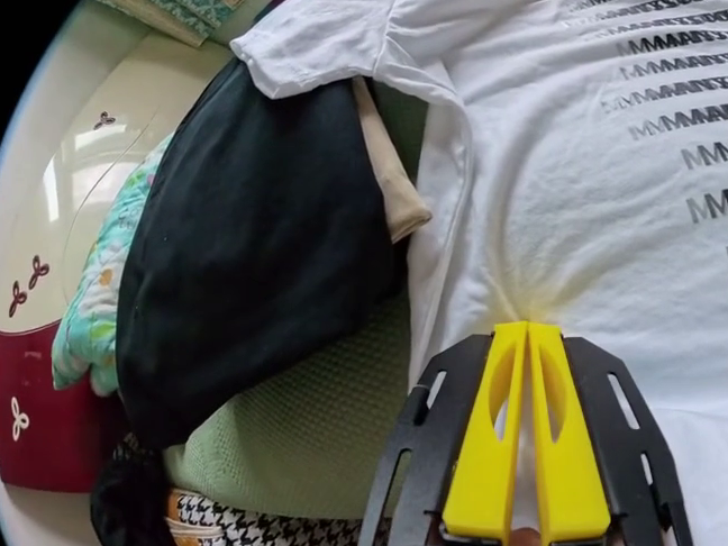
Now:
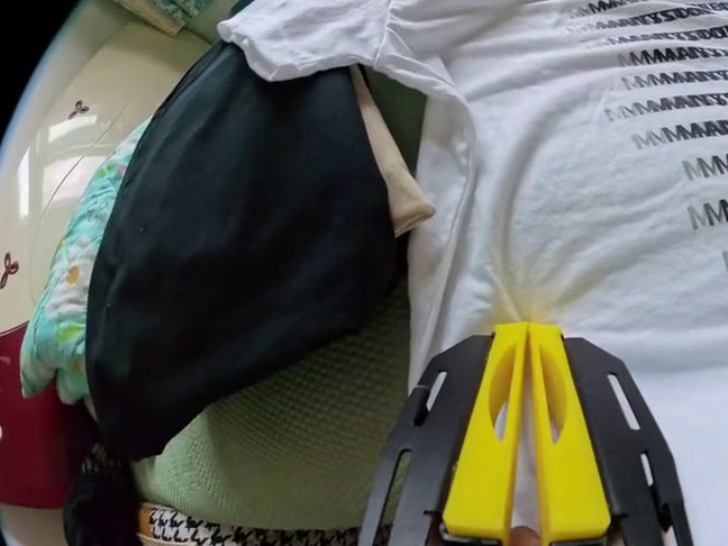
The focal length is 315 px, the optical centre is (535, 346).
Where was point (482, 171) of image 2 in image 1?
[479, 172]
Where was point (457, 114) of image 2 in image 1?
[455, 117]
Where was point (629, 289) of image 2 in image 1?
[624, 288]
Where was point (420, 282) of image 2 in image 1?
[419, 284]
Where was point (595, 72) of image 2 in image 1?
[593, 64]
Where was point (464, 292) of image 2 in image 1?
[462, 293]
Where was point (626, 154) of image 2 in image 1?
[621, 146]
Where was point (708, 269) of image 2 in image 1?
[710, 265]
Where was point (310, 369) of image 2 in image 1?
[323, 367]
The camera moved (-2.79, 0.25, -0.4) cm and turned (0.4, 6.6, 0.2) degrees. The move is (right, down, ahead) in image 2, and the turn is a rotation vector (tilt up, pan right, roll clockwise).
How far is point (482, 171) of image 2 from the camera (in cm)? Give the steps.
Match in image 1: (479, 172)
Lens distortion: too large to triangulate
Estimated depth ≈ 21.5 cm
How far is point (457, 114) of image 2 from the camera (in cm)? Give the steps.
Match in image 1: (455, 117)
Lens distortion: too large to triangulate
Estimated depth ≈ 21.2 cm
